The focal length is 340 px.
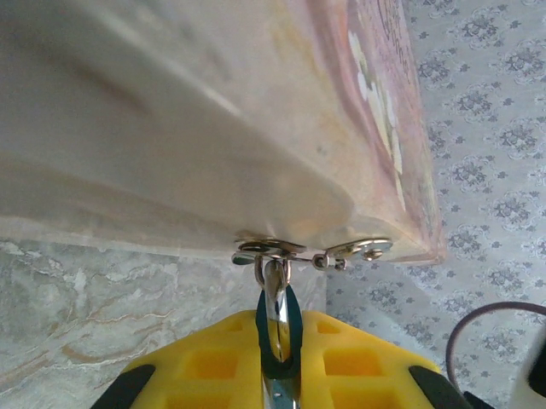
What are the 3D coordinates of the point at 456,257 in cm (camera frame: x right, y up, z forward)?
(31.3, -9.2, 57.8)

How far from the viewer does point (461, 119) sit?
0.553 meters

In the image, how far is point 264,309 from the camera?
0.083m

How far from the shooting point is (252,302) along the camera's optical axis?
12.16 inches

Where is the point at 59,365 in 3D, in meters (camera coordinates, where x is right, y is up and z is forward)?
(-0.089, -0.065, 0.135)

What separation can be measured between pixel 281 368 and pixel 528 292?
2.080 ft

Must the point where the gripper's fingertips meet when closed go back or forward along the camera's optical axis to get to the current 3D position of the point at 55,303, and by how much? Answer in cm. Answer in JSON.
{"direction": "forward", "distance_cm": 3.9}

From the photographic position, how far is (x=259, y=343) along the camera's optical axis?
2.85 inches

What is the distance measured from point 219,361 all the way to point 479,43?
2.108ft

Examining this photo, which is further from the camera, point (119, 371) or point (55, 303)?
point (119, 371)

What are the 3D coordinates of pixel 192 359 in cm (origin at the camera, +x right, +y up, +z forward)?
(-1.7, -3.1, 6.7)

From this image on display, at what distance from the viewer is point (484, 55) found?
0.531 meters

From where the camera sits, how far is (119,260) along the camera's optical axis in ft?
0.530

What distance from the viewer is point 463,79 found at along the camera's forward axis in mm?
545

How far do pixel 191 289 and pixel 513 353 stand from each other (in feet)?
1.986

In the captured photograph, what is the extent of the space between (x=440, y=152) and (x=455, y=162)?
0.095 ft

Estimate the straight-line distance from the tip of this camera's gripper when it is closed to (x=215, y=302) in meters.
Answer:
0.166

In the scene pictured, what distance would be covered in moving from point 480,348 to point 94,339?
643 millimetres

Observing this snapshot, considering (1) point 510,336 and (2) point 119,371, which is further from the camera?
(1) point 510,336

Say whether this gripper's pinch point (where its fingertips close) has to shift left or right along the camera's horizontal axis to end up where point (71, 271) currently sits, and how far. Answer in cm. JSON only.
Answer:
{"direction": "left", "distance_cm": 8.7}

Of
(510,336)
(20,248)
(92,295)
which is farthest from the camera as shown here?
(510,336)

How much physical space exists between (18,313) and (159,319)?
0.081 meters

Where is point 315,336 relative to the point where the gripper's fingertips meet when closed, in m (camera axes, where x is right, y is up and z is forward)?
(0.007, 0.006, -0.018)

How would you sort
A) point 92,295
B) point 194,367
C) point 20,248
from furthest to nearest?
point 92,295, point 20,248, point 194,367

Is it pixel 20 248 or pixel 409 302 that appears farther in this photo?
pixel 409 302

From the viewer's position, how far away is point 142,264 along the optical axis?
6.92 inches

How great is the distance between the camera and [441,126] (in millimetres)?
565
